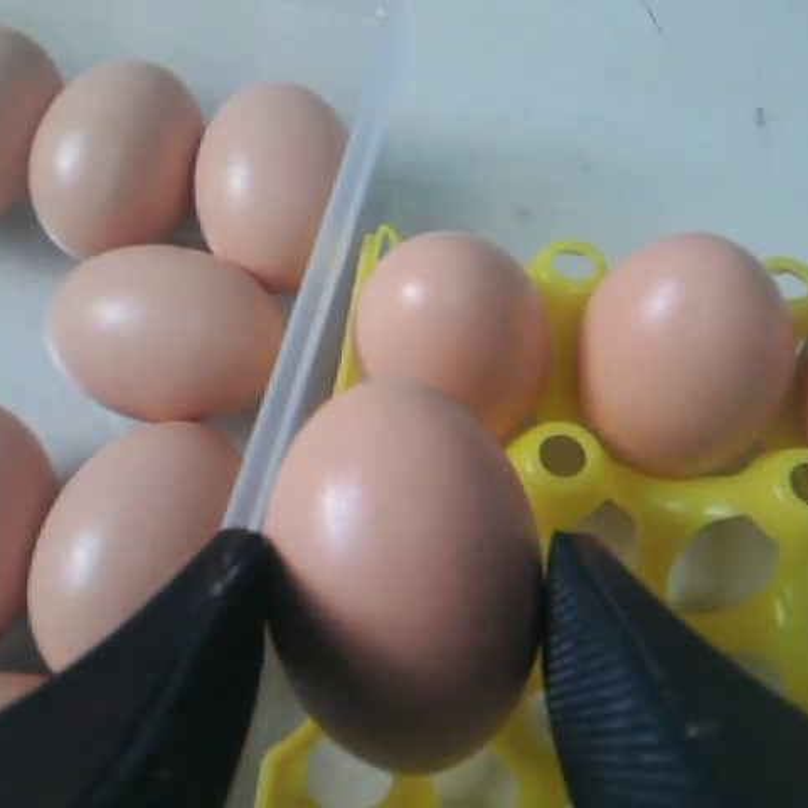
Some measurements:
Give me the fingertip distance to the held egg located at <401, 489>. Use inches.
0.8 in.

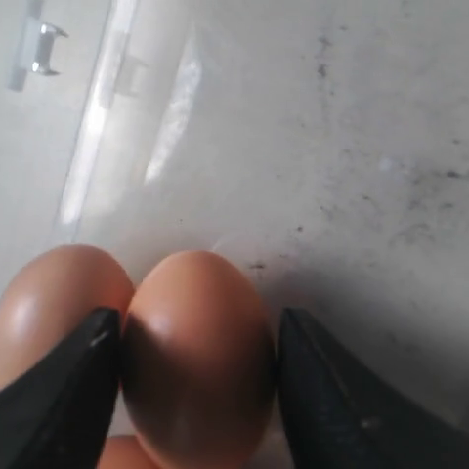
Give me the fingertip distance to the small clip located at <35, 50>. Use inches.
5.1 in.

